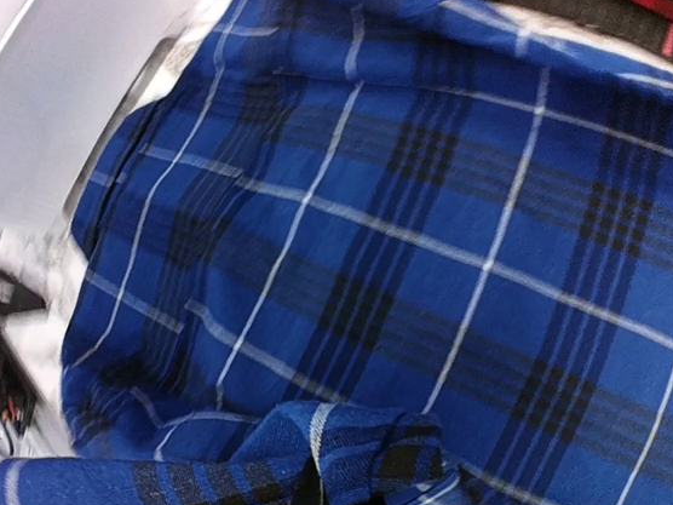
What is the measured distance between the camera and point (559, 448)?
0.183m

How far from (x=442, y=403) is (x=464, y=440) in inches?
0.95

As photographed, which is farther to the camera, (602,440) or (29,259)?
(29,259)

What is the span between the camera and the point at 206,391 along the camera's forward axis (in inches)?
10.31

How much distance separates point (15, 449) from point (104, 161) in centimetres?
37.3

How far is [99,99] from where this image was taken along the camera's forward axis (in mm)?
354

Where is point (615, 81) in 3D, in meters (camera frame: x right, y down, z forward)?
(0.130, -0.079, 0.153)

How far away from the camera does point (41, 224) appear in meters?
0.362

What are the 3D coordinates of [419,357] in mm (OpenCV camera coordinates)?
(46, 58, 225)

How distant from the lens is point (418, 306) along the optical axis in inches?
9.15

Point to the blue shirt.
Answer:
(390, 459)

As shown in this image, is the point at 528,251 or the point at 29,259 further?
the point at 29,259

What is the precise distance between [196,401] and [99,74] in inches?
12.52

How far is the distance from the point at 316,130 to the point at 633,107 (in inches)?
8.38

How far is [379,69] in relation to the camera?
256mm

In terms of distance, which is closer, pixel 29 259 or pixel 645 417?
pixel 645 417

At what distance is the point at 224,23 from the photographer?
319 mm

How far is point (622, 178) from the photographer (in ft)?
0.663
